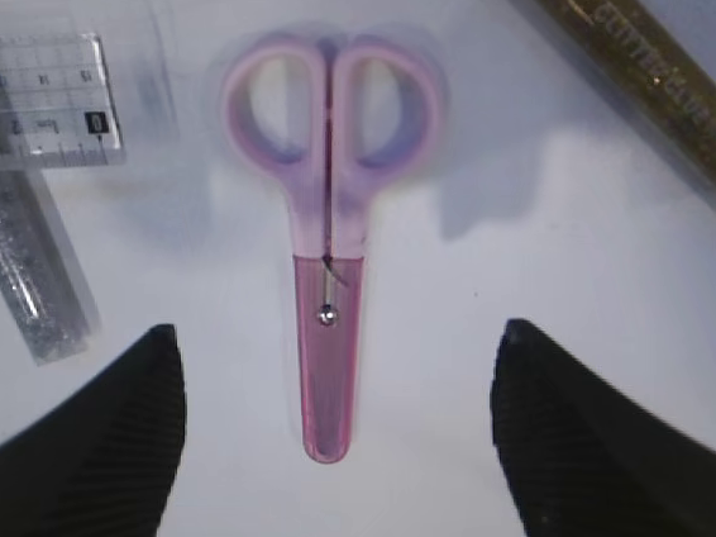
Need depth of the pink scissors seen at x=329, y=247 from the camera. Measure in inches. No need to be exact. About 6 inches
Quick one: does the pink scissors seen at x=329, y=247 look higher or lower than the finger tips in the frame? Higher
